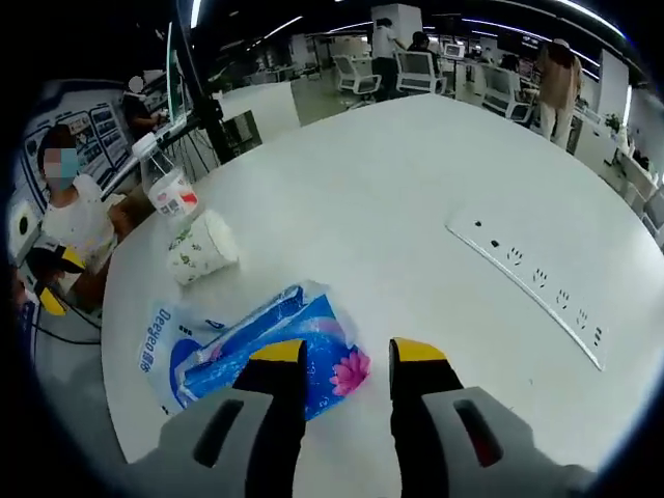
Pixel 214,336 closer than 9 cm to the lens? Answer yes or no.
No
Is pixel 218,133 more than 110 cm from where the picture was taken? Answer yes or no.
No
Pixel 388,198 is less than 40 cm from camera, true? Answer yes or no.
Yes
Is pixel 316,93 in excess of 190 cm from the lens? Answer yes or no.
Yes
